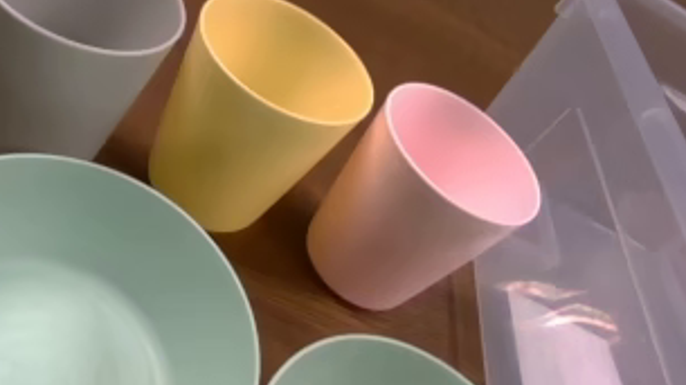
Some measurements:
[request] Is pixel <50, 52> nearer than 10 cm to the camera or not?
[reply] no
[request] Check which of pixel <122, 237> and pixel <493, 61> is farther from the camera.
[reply] pixel <493, 61>
[request] How far is pixel <576, 43> from me, looking through this camera (centimetres)?
[reply] 37.6
[request] Along the viewing direction, how far away is pixel <221, 185> (centimetres)?
[reply] 28.9
[request] What's the depth to pixel <192, 260> (centimetres)?
[reply] 25.0
[request] Can you tell how far pixel <178, 377> is from the camera (centimetres)?
[reply] 24.9
[request] Give an estimate of the distance between pixel <192, 260> and pixel <122, 237>. Measure in centimetres.
[reply] 2.7
